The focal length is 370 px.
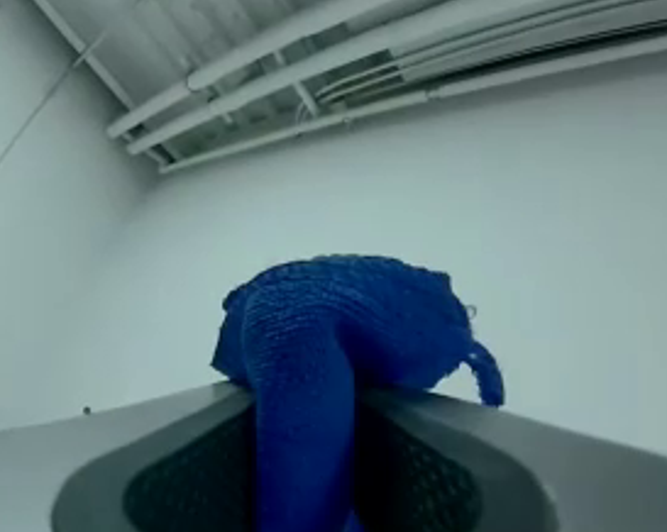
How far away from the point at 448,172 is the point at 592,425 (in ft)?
2.70

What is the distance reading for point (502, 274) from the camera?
2.848 ft

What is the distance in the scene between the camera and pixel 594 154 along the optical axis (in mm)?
892

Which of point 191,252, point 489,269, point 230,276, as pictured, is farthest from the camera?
point 191,252

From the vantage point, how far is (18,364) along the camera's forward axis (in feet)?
5.45

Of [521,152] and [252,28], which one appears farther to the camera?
[252,28]

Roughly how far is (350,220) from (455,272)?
1.408ft

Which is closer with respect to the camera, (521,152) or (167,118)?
(521,152)

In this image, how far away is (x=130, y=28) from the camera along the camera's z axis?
1757 mm

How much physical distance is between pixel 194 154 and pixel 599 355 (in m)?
2.35

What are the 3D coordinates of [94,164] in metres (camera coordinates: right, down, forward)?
(-1.545, -0.612, 2.046)

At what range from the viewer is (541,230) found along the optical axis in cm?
87.3

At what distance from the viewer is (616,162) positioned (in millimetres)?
842

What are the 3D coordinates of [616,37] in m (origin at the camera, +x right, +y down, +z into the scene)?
(1.053, -0.787, 0.994)

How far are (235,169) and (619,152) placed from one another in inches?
68.08

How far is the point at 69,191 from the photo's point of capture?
6.300ft

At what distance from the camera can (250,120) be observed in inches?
86.33

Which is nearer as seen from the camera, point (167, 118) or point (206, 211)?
point (206, 211)

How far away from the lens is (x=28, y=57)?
5.217ft

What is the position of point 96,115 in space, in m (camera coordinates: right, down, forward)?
(-1.573, -0.950, 2.031)

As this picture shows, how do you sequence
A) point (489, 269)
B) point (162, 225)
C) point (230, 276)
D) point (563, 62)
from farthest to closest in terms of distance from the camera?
point (162, 225) → point (230, 276) → point (563, 62) → point (489, 269)

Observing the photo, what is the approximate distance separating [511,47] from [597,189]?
2.271 feet

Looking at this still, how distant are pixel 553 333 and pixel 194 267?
4.435 feet
